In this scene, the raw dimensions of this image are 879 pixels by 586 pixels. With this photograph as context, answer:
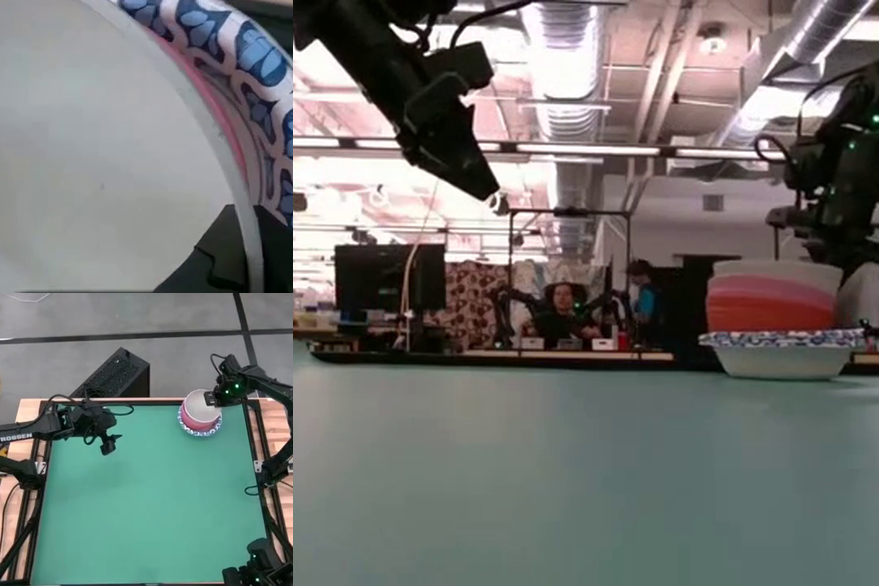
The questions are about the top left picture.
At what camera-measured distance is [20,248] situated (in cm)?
14.8

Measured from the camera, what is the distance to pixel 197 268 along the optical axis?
0.06 meters

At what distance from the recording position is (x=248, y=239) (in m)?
0.07

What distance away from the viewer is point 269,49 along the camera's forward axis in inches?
5.00

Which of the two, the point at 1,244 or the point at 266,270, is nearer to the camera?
the point at 266,270

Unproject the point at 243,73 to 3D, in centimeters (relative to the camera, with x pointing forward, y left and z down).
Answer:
(13.3, -3.8, -2.9)

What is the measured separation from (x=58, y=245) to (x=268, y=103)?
0.10 meters

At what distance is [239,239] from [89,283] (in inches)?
3.26

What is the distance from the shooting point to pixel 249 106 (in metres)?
0.14

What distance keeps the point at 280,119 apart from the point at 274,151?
15mm

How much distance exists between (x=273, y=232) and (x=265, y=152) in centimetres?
6.7

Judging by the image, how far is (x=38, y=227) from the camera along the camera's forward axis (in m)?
0.14

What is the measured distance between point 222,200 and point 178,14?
0.08 m

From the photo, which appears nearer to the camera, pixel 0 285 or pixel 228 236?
pixel 228 236

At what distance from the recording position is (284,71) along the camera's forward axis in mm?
124

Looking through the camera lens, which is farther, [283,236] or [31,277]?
[31,277]

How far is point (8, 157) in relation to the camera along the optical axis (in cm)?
14.1

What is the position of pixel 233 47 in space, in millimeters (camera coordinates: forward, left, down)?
(132, -34, -38)

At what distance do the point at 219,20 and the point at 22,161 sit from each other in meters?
0.09

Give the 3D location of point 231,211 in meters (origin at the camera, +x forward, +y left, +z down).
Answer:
(0.093, -0.024, 0.018)

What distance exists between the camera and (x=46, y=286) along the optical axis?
14.5 centimetres
